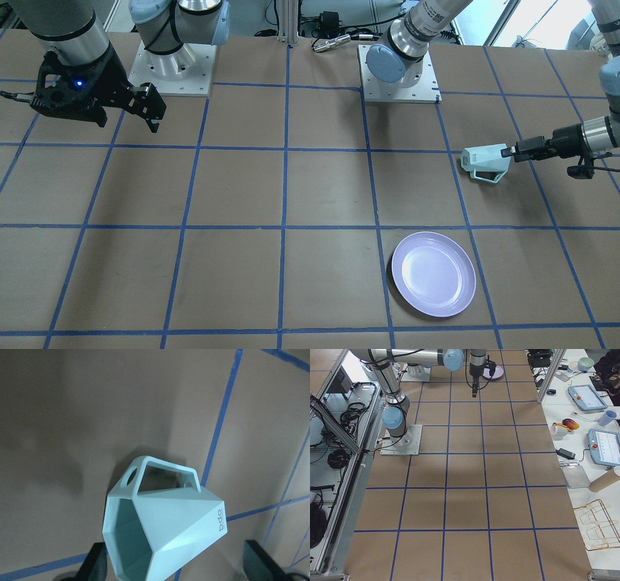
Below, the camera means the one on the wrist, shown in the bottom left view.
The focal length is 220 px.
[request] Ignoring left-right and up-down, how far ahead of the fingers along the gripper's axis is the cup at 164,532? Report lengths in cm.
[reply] 1.1 cm.
